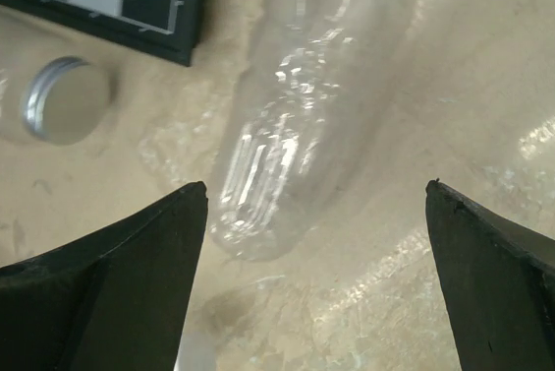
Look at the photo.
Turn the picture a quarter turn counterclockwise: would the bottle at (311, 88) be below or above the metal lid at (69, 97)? Above.
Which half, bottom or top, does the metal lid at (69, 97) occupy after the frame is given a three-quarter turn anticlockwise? Top.
